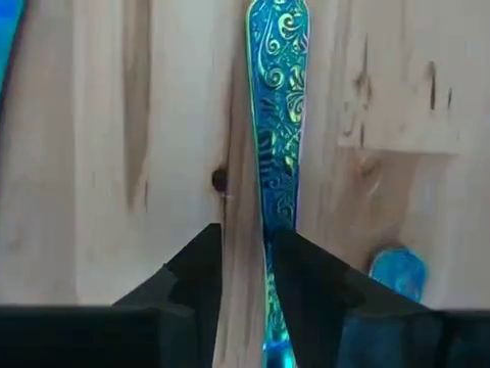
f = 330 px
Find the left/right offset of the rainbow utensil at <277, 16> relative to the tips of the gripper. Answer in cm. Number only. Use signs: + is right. 0.7
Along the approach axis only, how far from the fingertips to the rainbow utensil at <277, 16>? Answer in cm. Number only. 1.3
